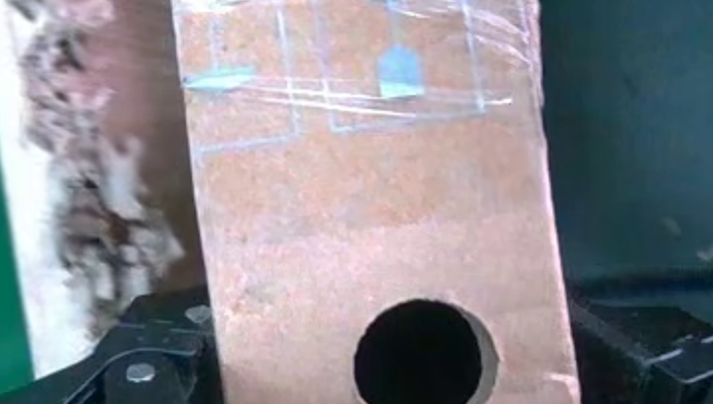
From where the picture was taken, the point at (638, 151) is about 0.428 metres away.
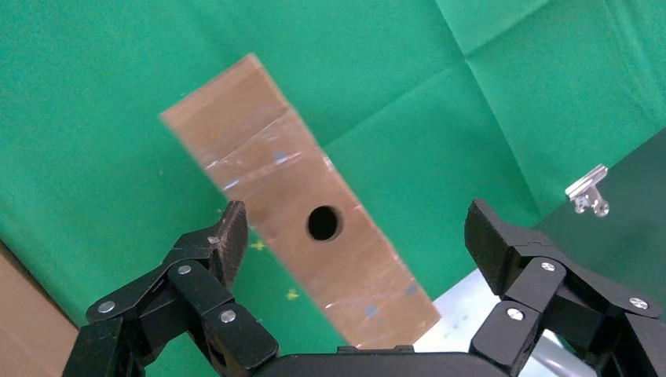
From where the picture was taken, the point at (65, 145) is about 0.340 metres away.
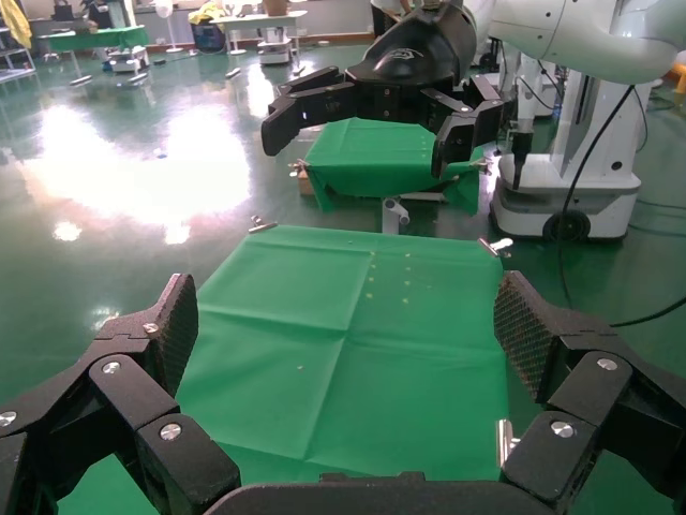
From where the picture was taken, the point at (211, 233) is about 2.522 metres away.
